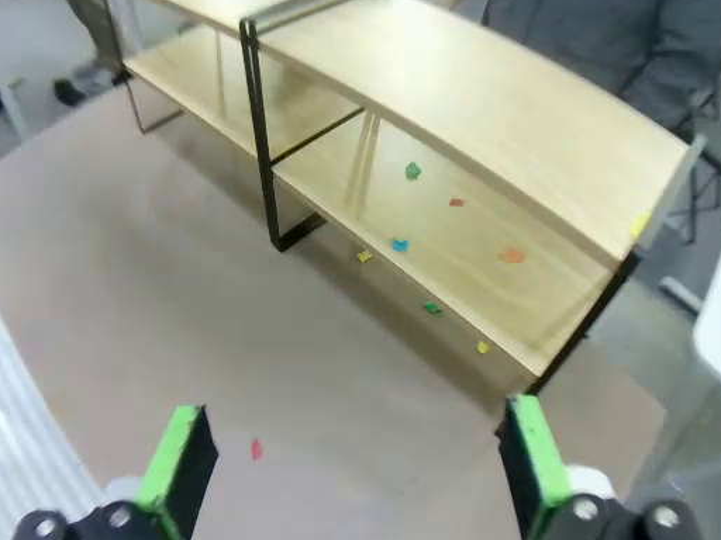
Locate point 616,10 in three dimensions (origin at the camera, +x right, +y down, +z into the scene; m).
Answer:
(0.394, -0.398, 0.639)

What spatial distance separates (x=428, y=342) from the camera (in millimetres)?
660

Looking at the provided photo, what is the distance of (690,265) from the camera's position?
1885 mm

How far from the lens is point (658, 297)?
5.841 feet

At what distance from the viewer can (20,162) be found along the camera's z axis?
33.45 inches

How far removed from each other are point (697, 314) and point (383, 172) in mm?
1751

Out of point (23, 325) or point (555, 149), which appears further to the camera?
point (23, 325)

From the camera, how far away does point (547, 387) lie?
0.626 metres

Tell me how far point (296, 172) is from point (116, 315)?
32.8 centimetres

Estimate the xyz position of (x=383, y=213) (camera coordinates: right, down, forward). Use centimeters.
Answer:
(2.7, -6.5, 57.8)

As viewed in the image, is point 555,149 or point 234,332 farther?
point 234,332

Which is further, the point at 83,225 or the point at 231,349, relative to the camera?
the point at 83,225

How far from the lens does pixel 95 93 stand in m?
2.313

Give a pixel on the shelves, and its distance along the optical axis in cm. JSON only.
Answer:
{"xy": [506, 106], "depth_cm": 40.9}

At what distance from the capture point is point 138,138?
88.9 centimetres

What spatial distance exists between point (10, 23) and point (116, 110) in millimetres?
3578

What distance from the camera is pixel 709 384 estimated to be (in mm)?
1561

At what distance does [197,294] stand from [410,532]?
1.390ft
